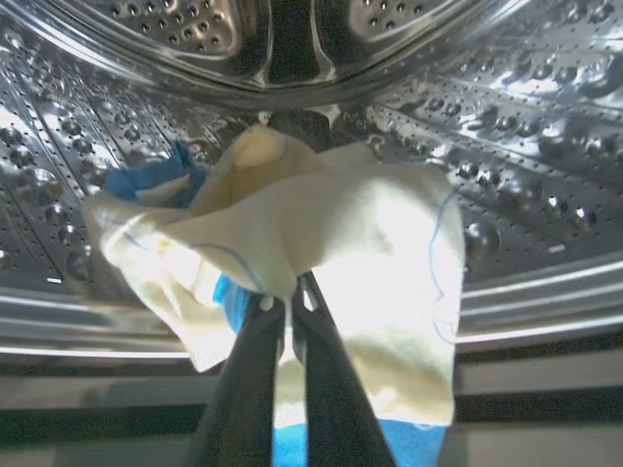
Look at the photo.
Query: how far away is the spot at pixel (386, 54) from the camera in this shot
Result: 0.261 m
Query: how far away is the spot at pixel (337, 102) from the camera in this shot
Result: 0.279 m
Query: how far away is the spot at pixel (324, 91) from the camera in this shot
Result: 0.284 m
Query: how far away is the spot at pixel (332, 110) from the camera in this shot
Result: 0.278 m
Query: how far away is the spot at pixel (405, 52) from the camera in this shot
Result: 0.257 m
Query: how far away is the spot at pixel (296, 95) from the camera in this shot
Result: 0.285 m
